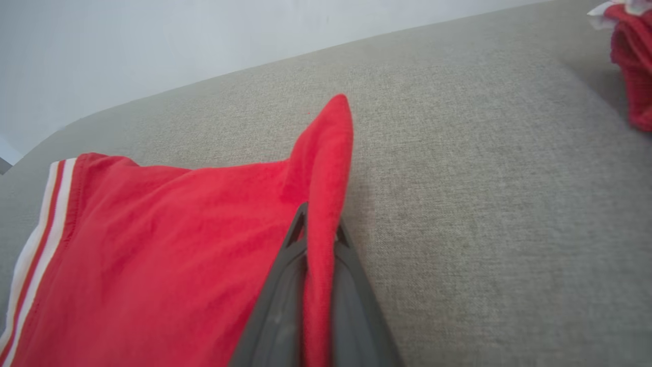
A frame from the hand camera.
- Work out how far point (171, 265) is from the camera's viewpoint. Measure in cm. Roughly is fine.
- approx. 14 centimetres
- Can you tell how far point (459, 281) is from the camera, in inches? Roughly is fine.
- approx. 4 inches
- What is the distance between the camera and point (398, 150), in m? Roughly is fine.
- approx. 0.16 metres
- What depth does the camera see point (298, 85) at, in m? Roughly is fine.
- approx. 0.23 metres
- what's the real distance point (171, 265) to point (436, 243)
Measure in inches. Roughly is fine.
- approx. 5 inches
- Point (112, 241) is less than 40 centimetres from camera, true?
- yes
